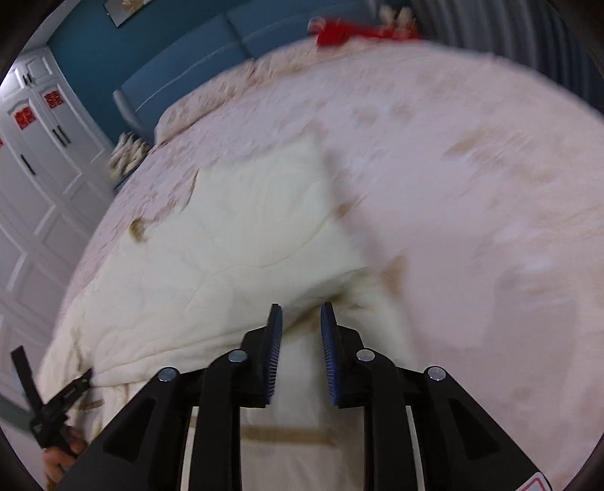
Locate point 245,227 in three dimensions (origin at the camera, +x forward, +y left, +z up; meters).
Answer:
(0.204, 0.053, 0.023)

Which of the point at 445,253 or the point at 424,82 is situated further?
the point at 424,82

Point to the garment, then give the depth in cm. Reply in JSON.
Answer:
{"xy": [234, 246], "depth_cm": 19.7}

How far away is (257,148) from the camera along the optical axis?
38.2cm

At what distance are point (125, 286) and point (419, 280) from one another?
0.348m

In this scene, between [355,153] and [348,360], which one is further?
[355,153]

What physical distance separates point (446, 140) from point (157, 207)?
1.756 feet

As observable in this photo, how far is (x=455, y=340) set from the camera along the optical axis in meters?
0.111

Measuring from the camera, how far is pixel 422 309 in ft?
0.429

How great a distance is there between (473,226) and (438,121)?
197mm

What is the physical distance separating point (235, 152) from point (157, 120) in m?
1.380

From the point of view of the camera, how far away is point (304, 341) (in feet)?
0.432

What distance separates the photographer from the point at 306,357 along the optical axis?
125 millimetres

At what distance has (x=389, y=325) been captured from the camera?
12.7 cm

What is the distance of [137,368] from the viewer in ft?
0.529

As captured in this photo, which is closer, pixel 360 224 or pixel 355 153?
pixel 360 224

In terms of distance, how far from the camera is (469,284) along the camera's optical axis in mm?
125

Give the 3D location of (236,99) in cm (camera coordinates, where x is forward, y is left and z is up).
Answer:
(91.9, 32.8, 74.6)
